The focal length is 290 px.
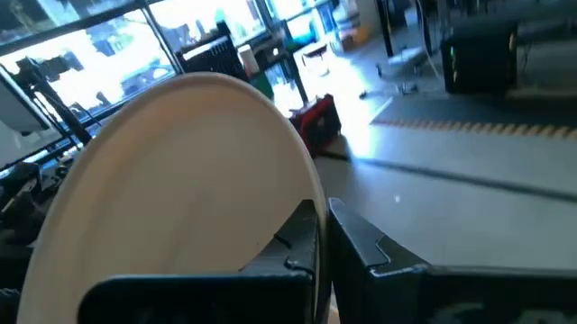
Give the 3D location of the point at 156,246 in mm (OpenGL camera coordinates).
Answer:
(-78, -47, -164)

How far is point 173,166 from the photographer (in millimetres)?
169

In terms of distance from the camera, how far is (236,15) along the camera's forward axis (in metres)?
3.616

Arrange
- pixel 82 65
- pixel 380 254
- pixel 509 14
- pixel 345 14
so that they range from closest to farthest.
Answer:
pixel 380 254
pixel 509 14
pixel 82 65
pixel 345 14

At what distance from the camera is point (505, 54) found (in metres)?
2.182

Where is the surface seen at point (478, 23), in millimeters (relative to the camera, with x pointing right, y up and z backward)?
(1456, 1099, -2290)

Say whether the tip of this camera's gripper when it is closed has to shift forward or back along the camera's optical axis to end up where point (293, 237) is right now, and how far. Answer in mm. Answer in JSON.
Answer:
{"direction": "back", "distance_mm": 35}

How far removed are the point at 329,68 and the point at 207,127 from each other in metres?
4.639

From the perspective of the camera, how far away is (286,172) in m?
0.130

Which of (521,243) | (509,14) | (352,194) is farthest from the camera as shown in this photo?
(509,14)

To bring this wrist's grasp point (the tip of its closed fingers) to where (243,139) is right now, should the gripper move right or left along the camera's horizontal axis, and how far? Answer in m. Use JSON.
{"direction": "left", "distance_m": 0.036}

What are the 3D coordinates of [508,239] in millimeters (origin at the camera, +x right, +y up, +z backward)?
(985, -358, -1334)

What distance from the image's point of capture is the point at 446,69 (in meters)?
2.543

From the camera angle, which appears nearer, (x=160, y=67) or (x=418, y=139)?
(x=418, y=139)

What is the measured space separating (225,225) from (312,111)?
7.769 feet

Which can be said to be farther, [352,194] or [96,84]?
[96,84]

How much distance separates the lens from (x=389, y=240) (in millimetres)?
72

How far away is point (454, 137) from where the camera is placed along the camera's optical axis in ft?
6.901

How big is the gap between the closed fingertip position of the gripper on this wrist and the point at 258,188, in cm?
4.2

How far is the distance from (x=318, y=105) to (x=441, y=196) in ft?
4.082

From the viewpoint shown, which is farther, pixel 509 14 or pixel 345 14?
pixel 345 14

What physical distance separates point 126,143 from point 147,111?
1.05 inches

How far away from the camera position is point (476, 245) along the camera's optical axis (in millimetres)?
1369

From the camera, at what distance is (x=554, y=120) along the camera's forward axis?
73.95 inches

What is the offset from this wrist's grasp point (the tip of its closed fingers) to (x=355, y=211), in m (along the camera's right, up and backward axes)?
(0.379, -0.290, -1.744)

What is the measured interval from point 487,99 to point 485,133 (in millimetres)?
523

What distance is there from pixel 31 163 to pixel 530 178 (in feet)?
6.625
